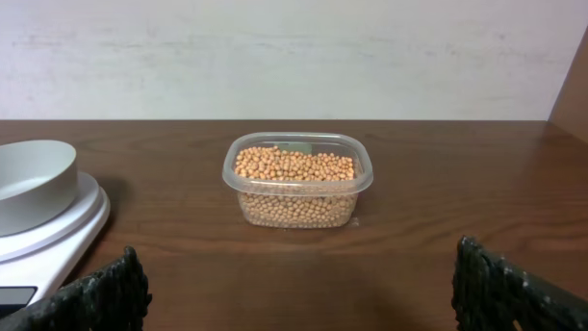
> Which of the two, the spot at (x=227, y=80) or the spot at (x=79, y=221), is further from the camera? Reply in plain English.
Comparing the spot at (x=227, y=80) with the spot at (x=79, y=221), the object at greater depth is the spot at (x=227, y=80).
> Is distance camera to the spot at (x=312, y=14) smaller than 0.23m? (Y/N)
N
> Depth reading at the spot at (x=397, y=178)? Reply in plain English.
The camera's distance to the spot at (x=397, y=178) comes out to 0.447m.
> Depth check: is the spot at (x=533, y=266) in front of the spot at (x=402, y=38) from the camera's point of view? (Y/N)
Y
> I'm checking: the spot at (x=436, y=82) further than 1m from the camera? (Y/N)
N
